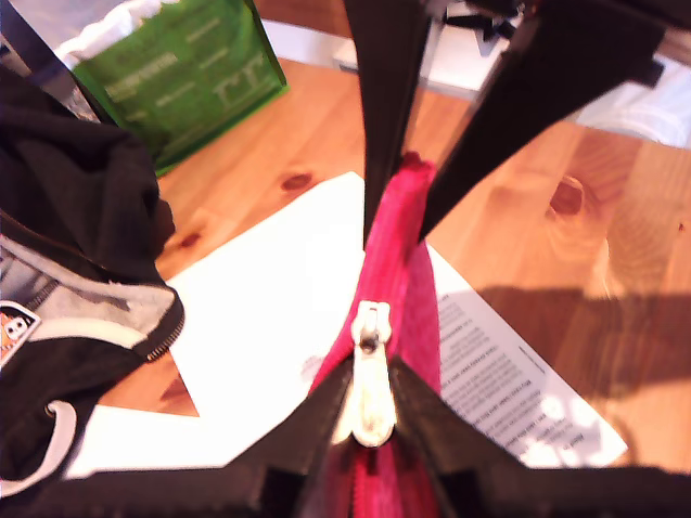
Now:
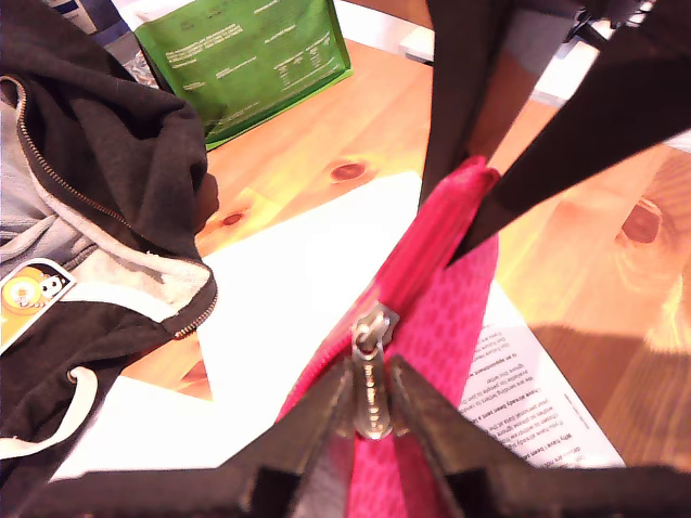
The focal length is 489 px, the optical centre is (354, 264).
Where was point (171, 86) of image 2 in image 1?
[114, 118]
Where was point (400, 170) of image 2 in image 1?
[341, 173]
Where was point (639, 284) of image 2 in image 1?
[571, 252]
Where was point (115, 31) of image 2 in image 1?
[50, 72]
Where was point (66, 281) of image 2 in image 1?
[31, 320]
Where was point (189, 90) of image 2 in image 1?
[132, 121]
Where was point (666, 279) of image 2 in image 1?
[594, 244]
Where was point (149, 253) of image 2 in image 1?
[111, 282]
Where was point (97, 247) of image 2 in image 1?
[58, 283]
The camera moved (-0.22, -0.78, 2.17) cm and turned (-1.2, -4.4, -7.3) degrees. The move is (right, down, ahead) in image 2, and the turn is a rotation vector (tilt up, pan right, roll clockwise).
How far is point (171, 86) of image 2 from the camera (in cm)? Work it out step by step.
Match in image 1: (114, 118)
Lens distortion: small
Without the rotation = (114, 118) rotated by (1.2, 4.4, 7.3) degrees = (178, 85)
Shift in x = 178 - 171 = 7 px, too small to triangulate
Estimated depth ≈ 41.1 cm
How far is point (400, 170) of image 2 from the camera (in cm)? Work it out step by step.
Match in image 1: (341, 173)
Lens distortion: small
Without the rotation = (341, 173) rotated by (1.2, 4.4, 7.3) degrees = (391, 164)
Shift in x = 391 - 400 = -9 px, too small to triangulate
Estimated depth ≈ 42.2 cm
